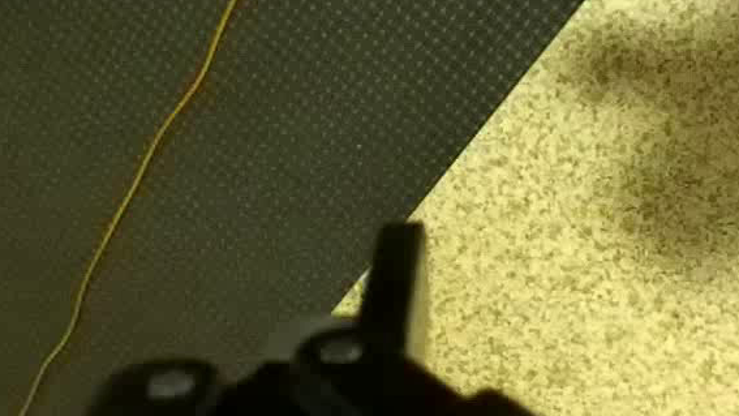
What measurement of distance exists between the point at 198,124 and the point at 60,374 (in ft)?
2.321

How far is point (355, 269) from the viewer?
5.939ft

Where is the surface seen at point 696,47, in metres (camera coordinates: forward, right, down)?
(0.590, 0.210, -0.103)

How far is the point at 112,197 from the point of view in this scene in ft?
6.399

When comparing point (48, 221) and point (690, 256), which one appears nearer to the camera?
point (690, 256)

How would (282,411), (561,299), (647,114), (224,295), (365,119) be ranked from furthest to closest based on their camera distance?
(224,295) > (365,119) > (561,299) > (647,114) > (282,411)

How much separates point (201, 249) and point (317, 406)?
6.034 ft

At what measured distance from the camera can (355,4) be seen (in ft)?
5.323

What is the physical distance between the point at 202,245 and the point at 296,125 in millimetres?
335

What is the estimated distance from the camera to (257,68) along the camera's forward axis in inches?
68.21

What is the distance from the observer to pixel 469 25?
61.41 inches

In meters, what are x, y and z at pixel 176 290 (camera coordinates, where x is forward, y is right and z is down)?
(1.977, -0.373, 0.161)

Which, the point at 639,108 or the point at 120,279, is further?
the point at 120,279

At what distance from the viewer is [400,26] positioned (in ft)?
5.266

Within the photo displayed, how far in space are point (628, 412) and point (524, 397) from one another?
0.081m

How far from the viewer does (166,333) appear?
6.661 ft

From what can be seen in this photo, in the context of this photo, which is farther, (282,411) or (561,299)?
(561,299)

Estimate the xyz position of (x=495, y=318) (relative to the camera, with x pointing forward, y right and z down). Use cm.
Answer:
(72.3, 9.6, 8.4)

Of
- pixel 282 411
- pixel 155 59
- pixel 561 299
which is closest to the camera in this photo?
pixel 282 411

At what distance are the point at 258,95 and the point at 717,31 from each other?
1.244m

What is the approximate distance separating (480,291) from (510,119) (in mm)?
140

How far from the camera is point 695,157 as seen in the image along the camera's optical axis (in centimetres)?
61.7

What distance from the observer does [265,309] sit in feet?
6.295
